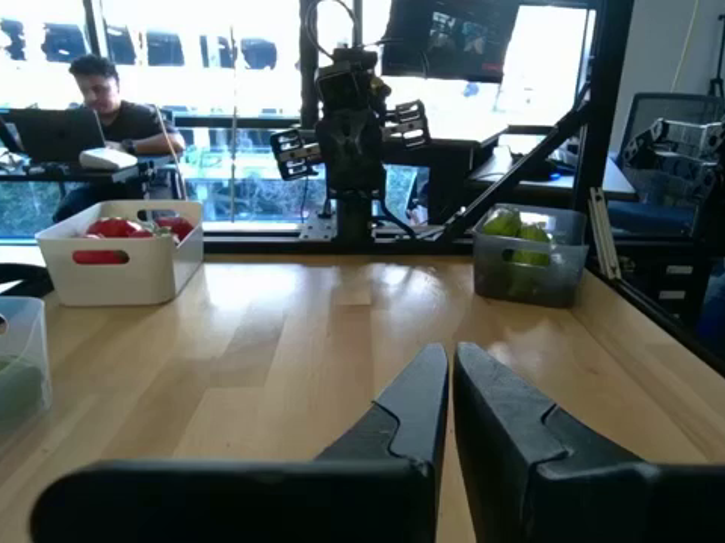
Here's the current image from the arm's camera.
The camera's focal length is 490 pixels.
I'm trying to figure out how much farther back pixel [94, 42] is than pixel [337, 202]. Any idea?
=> 2.56 m.
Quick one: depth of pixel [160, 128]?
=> 2.76 m.
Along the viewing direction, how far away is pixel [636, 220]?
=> 0.88 m.
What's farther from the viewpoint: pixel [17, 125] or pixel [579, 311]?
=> Pixel [17, 125].
